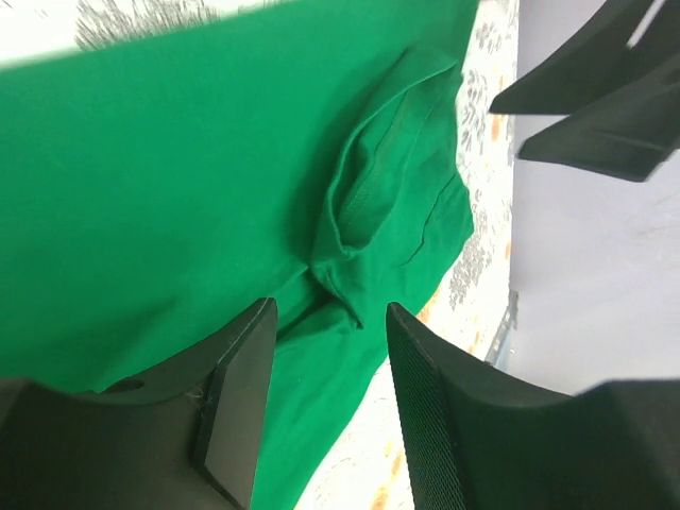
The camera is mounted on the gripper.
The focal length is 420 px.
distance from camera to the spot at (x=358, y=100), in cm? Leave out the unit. 23.7
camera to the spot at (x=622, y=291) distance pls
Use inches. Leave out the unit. 26.7
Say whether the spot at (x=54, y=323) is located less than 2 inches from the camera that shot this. no
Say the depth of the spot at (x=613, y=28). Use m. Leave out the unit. 0.257
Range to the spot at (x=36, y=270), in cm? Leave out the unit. 11.6
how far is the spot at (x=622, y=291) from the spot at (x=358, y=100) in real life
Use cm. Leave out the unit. 65.6
